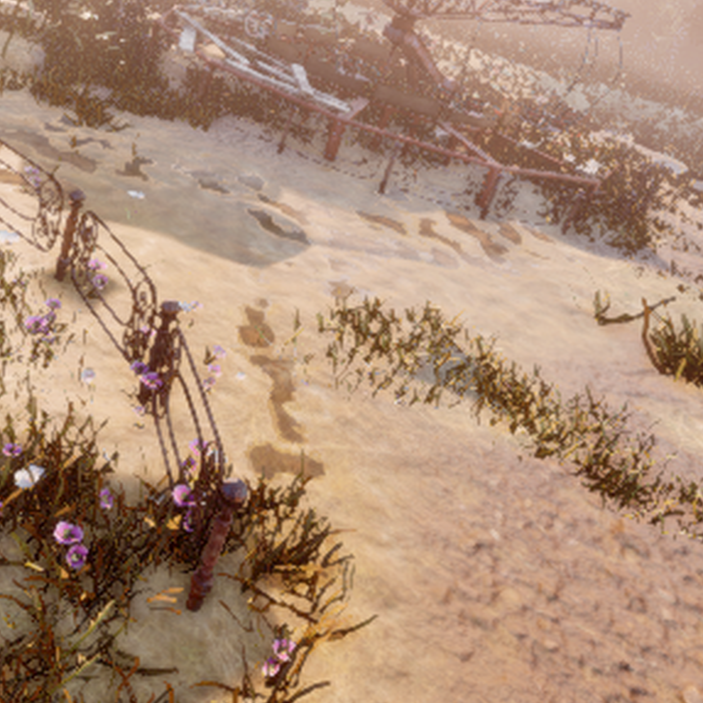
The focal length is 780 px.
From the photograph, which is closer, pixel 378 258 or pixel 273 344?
pixel 273 344

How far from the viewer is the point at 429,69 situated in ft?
71.0

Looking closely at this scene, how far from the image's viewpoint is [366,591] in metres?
5.71

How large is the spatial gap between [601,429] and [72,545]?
573 centimetres

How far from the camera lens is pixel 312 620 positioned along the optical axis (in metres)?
5.23

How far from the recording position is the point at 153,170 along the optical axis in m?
11.2

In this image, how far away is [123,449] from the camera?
5.97 metres

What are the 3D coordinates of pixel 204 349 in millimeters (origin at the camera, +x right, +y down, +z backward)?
(-1441, -56, -7568)

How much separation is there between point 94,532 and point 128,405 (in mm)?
1396

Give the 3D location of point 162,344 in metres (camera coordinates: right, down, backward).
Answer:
(-1.53, -0.08, -6.23)

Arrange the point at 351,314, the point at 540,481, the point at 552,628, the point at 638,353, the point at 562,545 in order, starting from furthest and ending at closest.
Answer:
the point at 638,353, the point at 351,314, the point at 540,481, the point at 562,545, the point at 552,628

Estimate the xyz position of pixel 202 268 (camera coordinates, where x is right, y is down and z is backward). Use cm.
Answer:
(-178, -101, -907)

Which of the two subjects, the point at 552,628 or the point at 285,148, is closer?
the point at 552,628

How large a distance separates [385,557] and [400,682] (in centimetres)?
102

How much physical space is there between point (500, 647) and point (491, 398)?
3.36m

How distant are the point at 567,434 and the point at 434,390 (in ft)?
4.50

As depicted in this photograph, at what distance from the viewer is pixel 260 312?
8639 millimetres

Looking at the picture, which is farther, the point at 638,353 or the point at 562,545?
the point at 638,353

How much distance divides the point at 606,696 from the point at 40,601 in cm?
367

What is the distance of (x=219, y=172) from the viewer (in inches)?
475

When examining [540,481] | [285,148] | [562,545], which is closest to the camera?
[562,545]

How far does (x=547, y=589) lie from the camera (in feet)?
21.3

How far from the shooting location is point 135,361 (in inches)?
250
